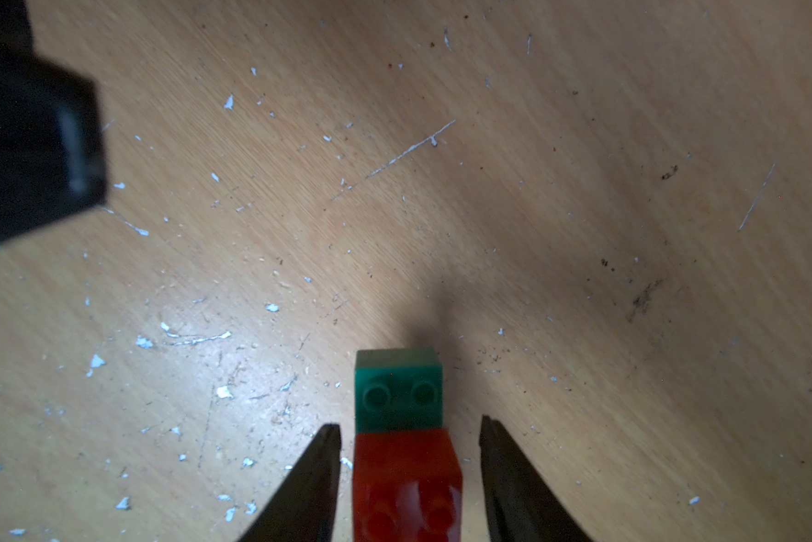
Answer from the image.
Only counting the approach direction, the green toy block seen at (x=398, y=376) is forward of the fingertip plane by 0.011 m.
